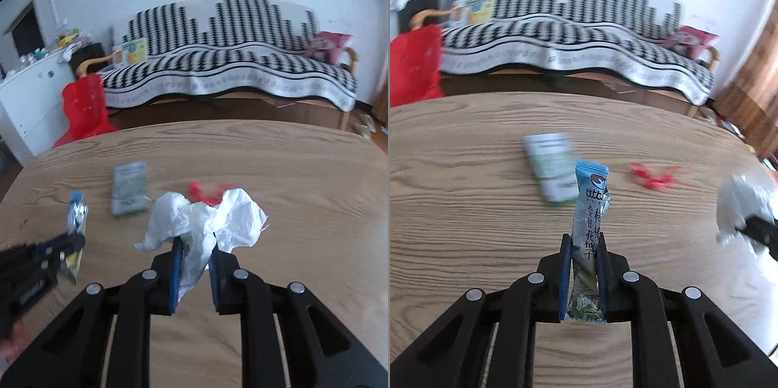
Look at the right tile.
<question>Compute the depth of the spot at pixel (495, 127) in camera coordinates. Give it in millimeters. Use a full sentence.</question>
<answer>The spot at pixel (495, 127) has a depth from the camera of 259 mm.</answer>
<question>The tabletop near (416, 207) and the blue snack wrapper near (591, 203): which one is nearer to the camera? Use a full sentence.</question>
<answer>Between the blue snack wrapper near (591, 203) and the tabletop near (416, 207), the nearer to the camera turns out to be the blue snack wrapper.</answer>
<question>At what distance from the camera does the spot at pixel (708, 250) appear, in millimeters? Use a full sentence.</question>
<answer>The spot at pixel (708, 250) lies at roughly 212 mm from the camera.</answer>
<question>Okay, the spot at pixel (502, 42) versus the spot at pixel (435, 200): which one's closer to the camera? Use a full sentence.</question>
<answer>Looking at the spot at pixel (502, 42) and the spot at pixel (435, 200), the camera sits closer to the spot at pixel (435, 200).</answer>
<question>Camera distance of the spot at pixel (731, 282), in millimeters? Use a full sentence.</question>
<answer>The z-distance from the camera to the spot at pixel (731, 282) is 190 mm.</answer>
<question>Of the spot at pixel (654, 299) and the spot at pixel (655, 162), which is a longer way from the camera? Use a full sentence.</question>
<answer>Of the two, the spot at pixel (654, 299) and the spot at pixel (655, 162), the farther is the spot at pixel (655, 162).</answer>
